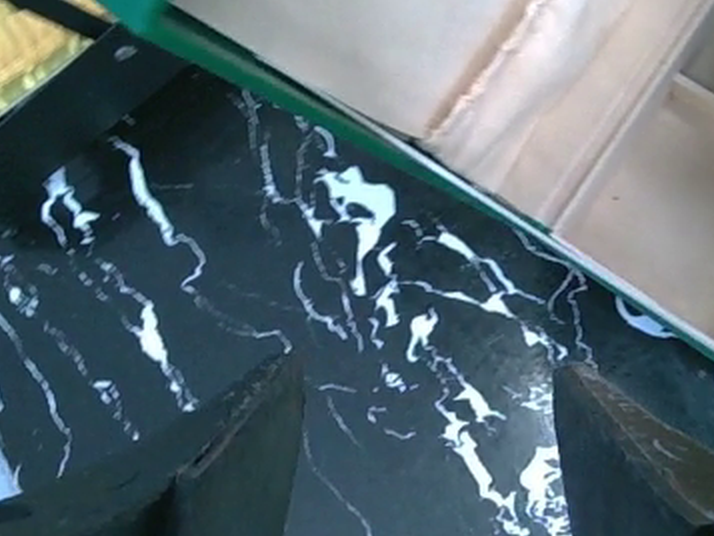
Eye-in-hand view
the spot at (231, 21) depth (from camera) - 0.172 m
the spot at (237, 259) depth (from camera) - 0.373 m
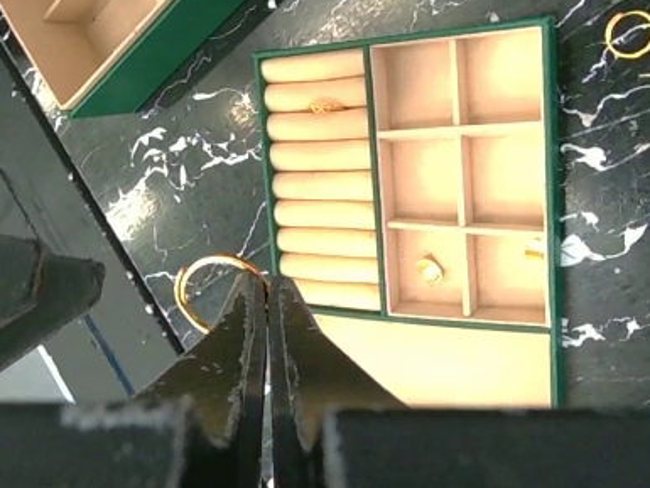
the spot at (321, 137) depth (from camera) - 0.361 m
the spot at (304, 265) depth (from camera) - 0.383 m
